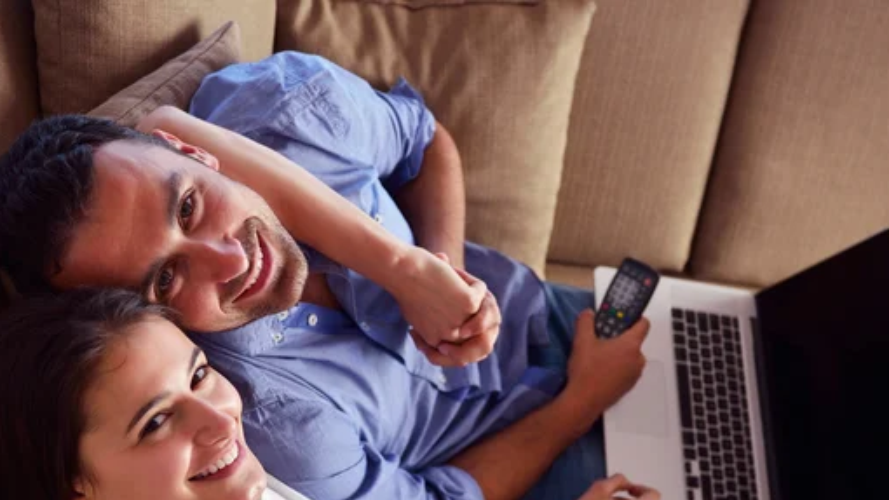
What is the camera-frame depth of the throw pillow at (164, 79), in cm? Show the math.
Edge pixels: (92, 115), (236, 23)
True span across the view ~ 23.7 cm
Span in the image = sqrt((236 - 92)**2 + (115 - 23)**2) = 171 px
Focal length ~ 850 px
Depth = focal length * true span / span in the image = 850 * 23.7 / 171 = 117.8 cm
